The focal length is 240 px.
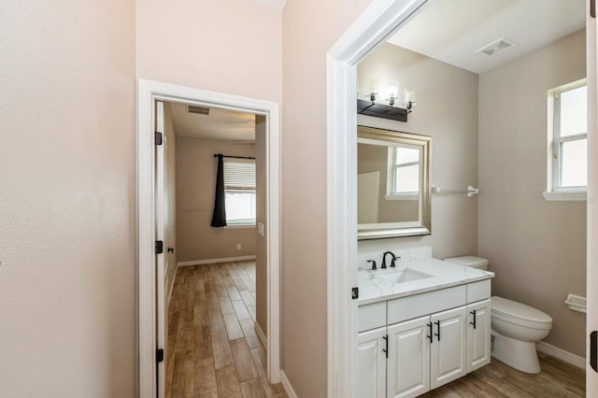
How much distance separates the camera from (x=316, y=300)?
4.35 feet

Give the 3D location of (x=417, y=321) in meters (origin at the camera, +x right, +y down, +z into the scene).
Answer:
(0.77, 0.80, 1.56)

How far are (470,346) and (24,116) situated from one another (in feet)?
8.49

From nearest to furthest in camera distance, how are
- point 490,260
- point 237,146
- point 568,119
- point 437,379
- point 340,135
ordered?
point 340,135 < point 437,379 < point 568,119 < point 490,260 < point 237,146

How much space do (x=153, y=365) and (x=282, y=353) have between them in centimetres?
86

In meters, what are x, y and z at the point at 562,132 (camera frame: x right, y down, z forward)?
(2.39, -0.60, 2.15)

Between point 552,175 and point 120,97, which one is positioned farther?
point 552,175

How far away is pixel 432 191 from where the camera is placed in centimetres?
238

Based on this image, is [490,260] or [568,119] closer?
[568,119]

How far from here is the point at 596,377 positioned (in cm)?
47

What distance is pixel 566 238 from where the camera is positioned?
2025 mm

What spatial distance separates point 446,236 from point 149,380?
275 cm

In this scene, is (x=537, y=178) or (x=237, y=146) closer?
(x=537, y=178)

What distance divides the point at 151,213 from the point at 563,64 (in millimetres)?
3517

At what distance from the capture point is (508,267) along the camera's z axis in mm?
2414

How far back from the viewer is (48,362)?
21.9 inches

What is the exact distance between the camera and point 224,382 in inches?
71.9

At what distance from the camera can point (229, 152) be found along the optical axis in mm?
5344

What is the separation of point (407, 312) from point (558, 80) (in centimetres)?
247

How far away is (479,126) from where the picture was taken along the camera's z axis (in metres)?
2.66

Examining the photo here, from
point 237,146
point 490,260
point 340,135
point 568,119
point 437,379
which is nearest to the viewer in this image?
point 340,135

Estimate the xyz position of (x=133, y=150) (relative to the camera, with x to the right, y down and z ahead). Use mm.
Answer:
(-976, -283, 1399)

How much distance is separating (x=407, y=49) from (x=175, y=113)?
10.4 ft
